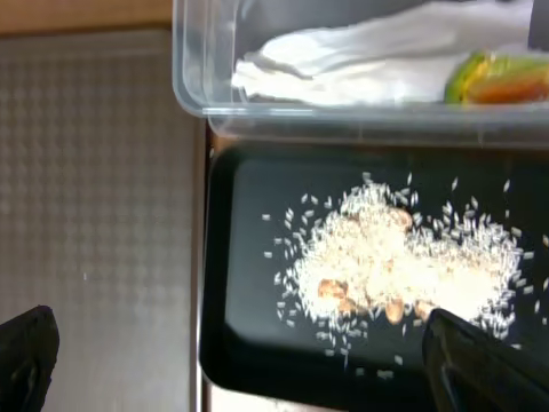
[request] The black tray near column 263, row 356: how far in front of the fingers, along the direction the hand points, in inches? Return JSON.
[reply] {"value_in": 6.3}
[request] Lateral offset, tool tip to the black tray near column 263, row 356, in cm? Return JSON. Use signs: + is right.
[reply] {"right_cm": 2.3}
